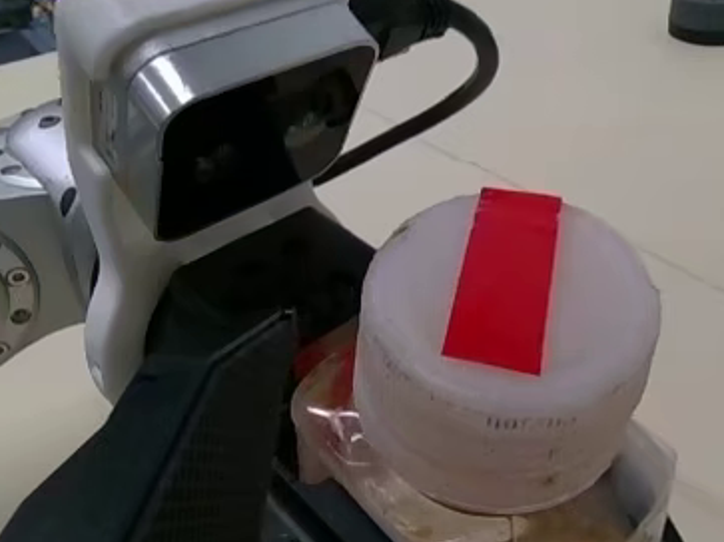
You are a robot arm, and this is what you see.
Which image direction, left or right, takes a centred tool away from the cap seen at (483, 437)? left
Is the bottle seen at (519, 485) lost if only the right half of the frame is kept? no
